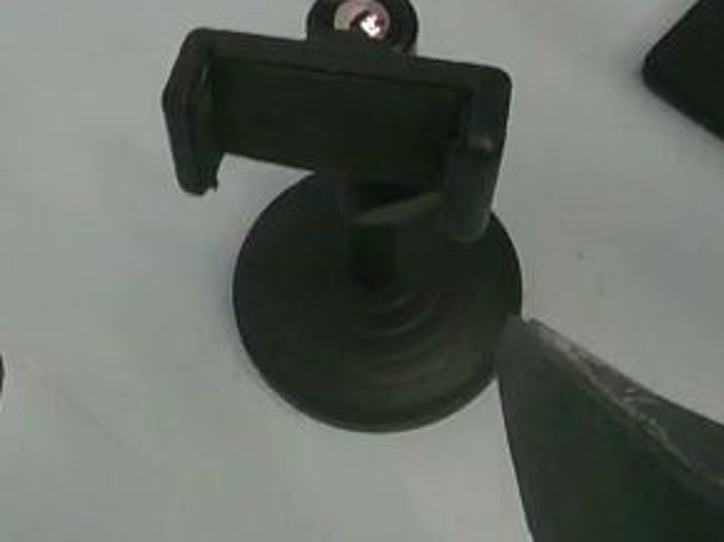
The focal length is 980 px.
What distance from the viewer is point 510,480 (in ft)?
1.203

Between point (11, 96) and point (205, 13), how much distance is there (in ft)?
0.329

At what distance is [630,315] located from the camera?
39.0 cm

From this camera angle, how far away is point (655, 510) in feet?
0.301

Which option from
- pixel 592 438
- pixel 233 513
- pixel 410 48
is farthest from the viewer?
pixel 233 513

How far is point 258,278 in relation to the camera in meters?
0.388

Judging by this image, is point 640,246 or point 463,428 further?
point 640,246

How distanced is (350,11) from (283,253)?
0.167 m

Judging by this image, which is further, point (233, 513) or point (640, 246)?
point (640, 246)

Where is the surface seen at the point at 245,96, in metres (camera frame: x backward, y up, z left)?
(-0.218, 0.040, 0.026)

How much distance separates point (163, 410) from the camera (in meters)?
0.380

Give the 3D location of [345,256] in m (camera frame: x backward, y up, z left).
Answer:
(-0.384, 0.006, 0.007)

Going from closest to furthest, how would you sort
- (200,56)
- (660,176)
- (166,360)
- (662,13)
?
(200,56) → (166,360) → (660,176) → (662,13)

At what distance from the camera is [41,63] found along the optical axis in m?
0.448

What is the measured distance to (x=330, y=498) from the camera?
1.199 ft

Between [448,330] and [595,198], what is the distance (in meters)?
0.089

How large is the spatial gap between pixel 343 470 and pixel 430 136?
0.185 m

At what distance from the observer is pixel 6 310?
398mm

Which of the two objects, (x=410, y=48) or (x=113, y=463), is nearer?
(x=410, y=48)

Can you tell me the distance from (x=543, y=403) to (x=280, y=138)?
11.9cm

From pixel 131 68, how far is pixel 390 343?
0.185m

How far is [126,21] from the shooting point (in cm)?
45.6

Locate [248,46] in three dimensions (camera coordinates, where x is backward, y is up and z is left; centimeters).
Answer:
(-21.1, 5.0, 2.5)
